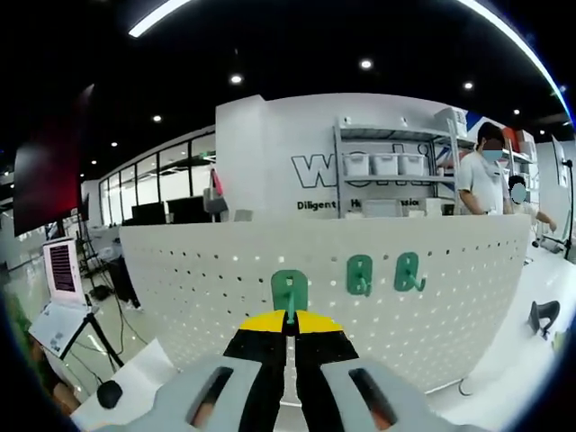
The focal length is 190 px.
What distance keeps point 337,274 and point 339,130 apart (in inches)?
75.75

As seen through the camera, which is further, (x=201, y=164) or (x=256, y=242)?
(x=201, y=164)

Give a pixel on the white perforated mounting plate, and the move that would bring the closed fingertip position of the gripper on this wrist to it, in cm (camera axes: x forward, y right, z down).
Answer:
(225, 287), offset (8.1, -8.9, 2.2)

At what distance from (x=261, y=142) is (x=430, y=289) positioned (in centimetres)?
250.2

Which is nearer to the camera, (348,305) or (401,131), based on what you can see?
(348,305)

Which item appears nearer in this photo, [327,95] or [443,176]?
[443,176]

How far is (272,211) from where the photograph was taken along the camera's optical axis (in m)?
2.684

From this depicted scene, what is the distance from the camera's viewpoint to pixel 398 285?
16.8 centimetres

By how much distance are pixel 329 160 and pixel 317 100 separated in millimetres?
947

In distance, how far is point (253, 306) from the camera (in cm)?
20.6

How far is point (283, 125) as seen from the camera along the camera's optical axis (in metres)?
2.458

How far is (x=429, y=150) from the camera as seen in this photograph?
81.93 inches

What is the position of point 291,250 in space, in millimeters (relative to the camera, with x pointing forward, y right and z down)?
(183, 0, 27)

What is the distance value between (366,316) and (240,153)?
8.336ft

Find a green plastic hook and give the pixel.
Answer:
[289, 289]

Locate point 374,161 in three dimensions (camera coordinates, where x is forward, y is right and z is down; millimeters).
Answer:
(1845, 908, -663)

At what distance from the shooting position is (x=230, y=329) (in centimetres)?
22.4

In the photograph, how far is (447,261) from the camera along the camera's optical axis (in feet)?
0.498

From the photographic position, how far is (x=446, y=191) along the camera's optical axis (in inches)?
81.54

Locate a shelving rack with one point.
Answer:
(387,179)
